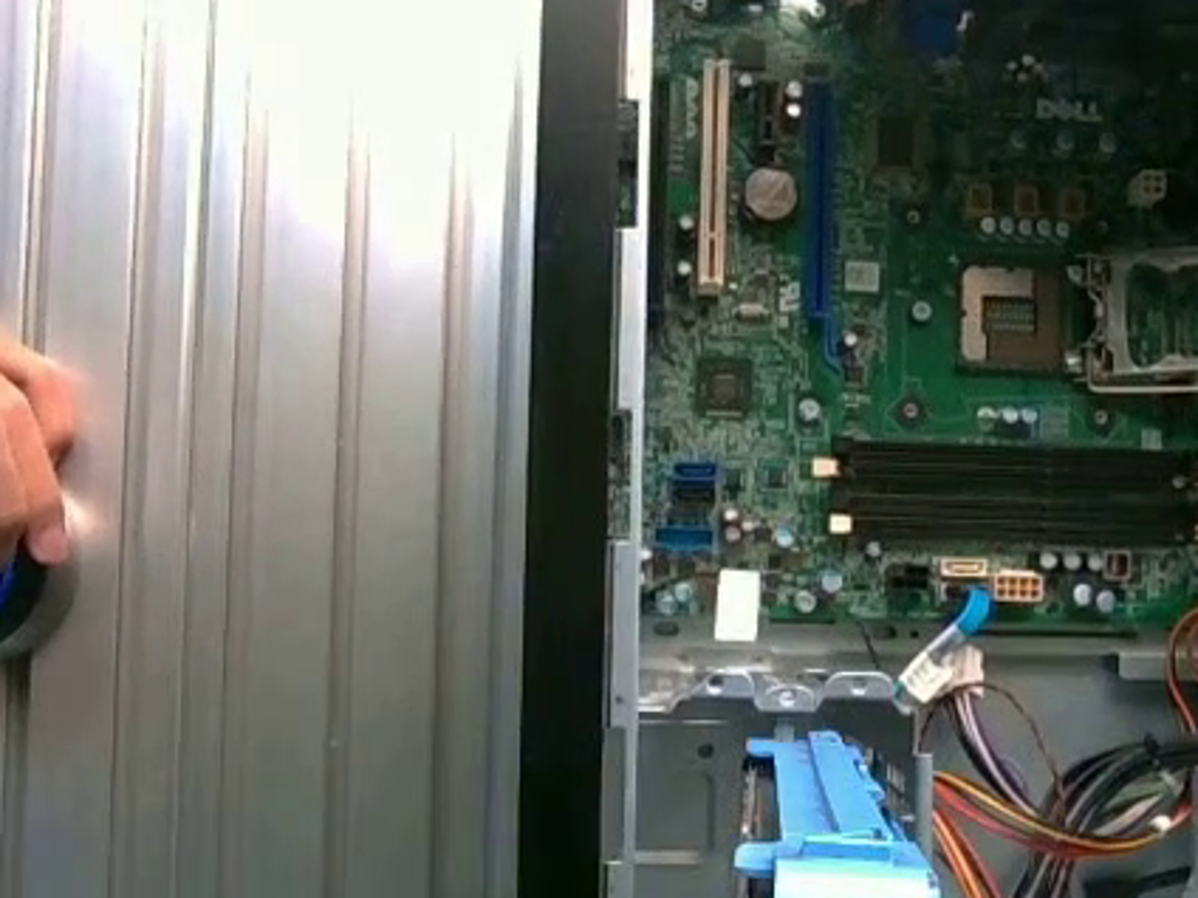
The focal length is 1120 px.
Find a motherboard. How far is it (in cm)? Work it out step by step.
Pixel: (962, 314)
Endpoints: (946, 607), (970, 57)
Span in pixels = sqrt((970 - 946)**2 + (607 - 57)**2) = 551 px
Actual span ~ 21.3 cm
Depth = focal length * actual span / span in pixels = 1120 * 21.3 / 551 = 43.3 cm
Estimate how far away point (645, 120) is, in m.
0.273
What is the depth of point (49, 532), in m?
0.394
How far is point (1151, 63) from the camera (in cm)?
43.5
